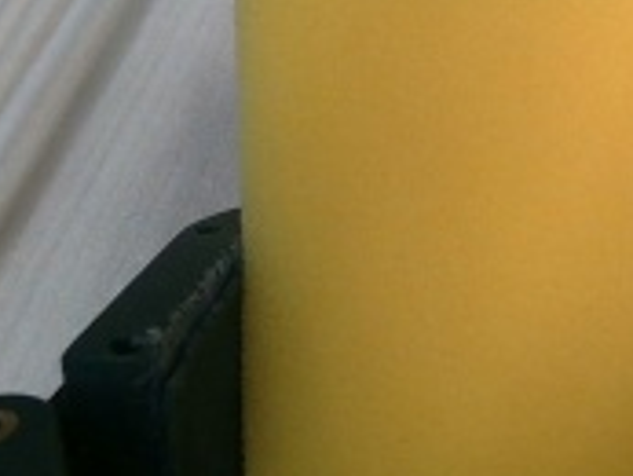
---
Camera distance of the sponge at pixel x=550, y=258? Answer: ~3.1 inches
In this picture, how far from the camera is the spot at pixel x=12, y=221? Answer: ~5.7 inches
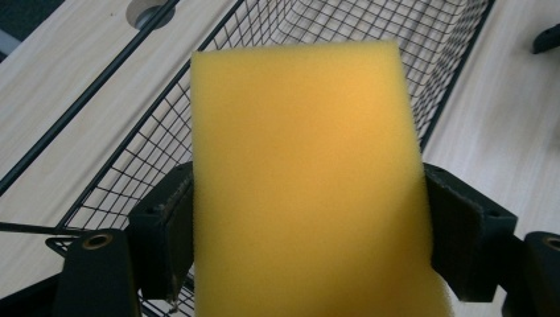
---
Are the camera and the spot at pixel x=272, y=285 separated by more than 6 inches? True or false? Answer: false
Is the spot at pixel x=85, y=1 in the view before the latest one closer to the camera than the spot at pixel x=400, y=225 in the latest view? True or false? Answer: false
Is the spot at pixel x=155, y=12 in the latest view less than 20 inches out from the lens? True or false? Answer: true
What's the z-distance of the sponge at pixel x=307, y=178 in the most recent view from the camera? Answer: ~3.2 inches
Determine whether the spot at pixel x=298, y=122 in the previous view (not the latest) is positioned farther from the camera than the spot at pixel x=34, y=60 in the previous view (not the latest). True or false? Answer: false
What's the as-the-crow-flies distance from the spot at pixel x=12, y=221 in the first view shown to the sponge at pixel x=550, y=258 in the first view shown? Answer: ~3.9 inches
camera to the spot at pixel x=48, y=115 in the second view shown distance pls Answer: ~9.9 inches
